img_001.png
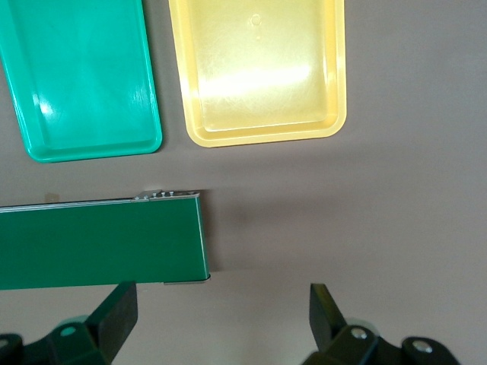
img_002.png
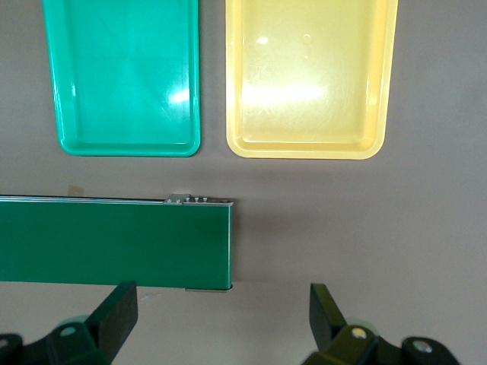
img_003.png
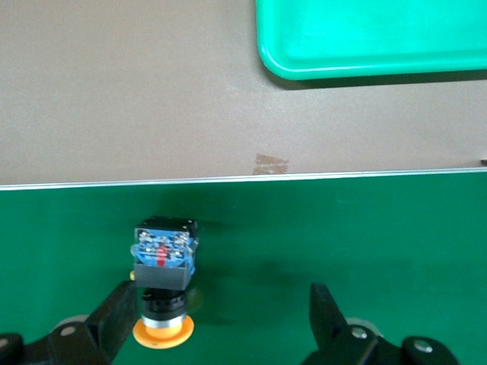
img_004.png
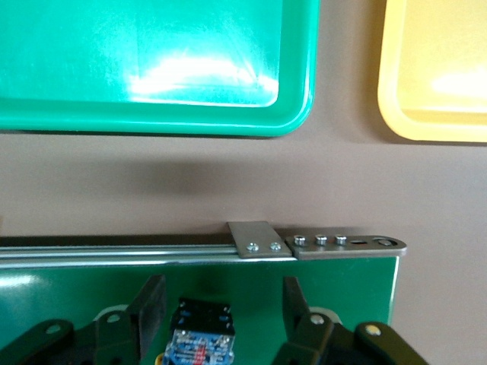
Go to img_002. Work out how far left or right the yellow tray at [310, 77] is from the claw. right: 12.6 centimetres
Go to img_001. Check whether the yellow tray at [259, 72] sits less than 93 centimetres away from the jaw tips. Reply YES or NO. YES
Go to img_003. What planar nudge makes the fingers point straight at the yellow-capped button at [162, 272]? left: 3.8 centimetres, up: 0.7 centimetres
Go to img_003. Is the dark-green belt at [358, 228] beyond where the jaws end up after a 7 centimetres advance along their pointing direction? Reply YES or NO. NO
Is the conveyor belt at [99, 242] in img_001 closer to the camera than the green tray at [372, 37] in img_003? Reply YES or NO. NO
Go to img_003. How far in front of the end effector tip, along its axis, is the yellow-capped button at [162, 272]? 1.0 centimetres
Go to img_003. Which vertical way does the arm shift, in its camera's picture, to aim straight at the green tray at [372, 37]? up
